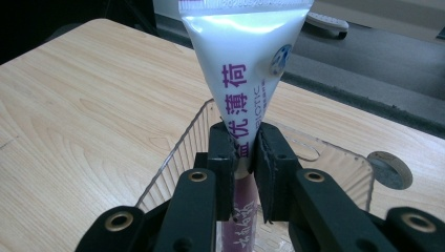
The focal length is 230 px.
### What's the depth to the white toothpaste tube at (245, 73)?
Roughly 2.9 in from the viewpoint.

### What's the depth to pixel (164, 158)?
Roughly 10.2 in from the viewpoint.

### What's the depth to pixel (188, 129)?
Roughly 5.7 in from the viewpoint.

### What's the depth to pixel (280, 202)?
Roughly 3.1 in from the viewpoint.

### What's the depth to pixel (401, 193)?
Roughly 9.6 in from the viewpoint.

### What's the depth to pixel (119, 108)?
Roughly 12.0 in from the viewpoint.

